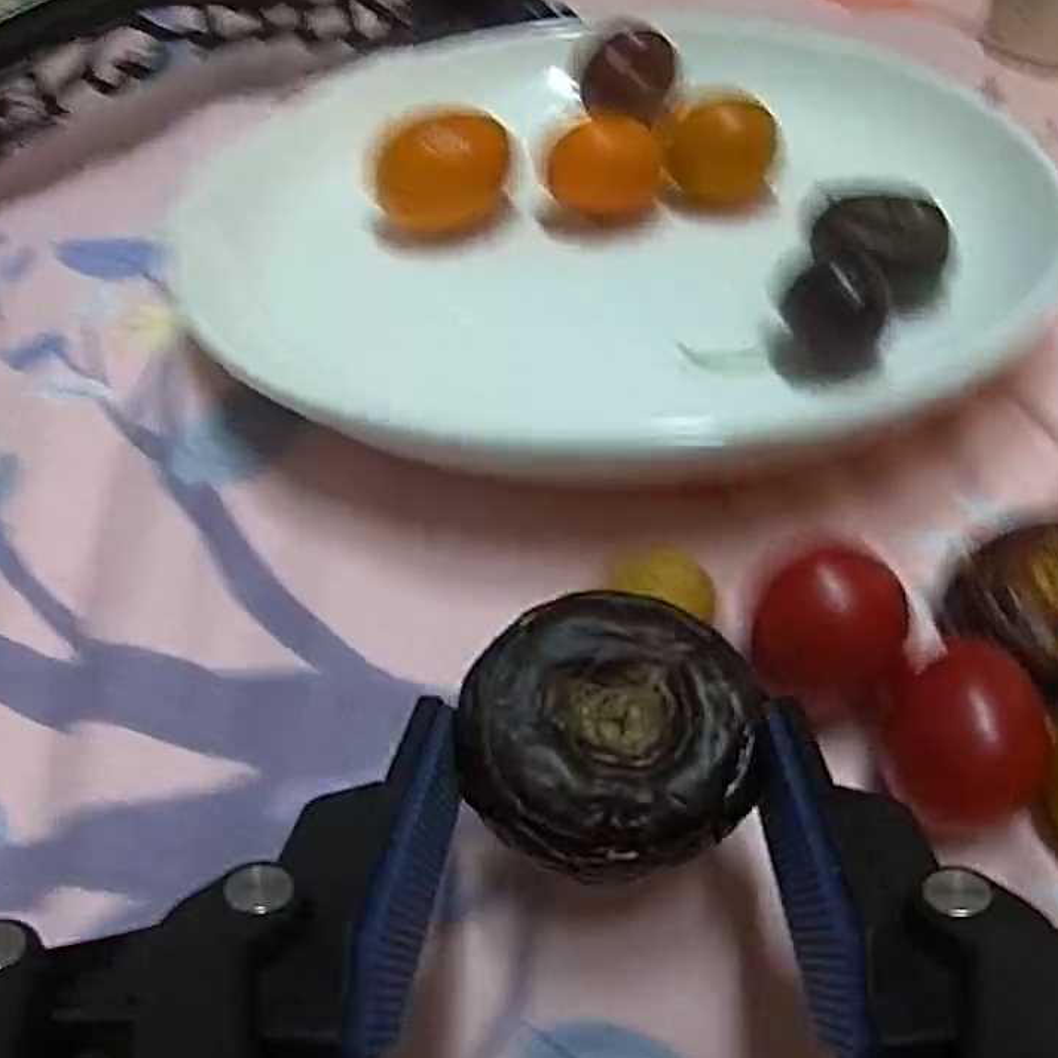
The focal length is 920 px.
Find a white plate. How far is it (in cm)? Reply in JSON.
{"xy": [516, 349], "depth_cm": 23.0}
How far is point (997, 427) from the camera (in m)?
0.210
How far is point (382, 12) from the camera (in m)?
0.405
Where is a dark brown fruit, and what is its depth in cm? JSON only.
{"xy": [607, 725], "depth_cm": 11.3}
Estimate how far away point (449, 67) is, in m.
0.322
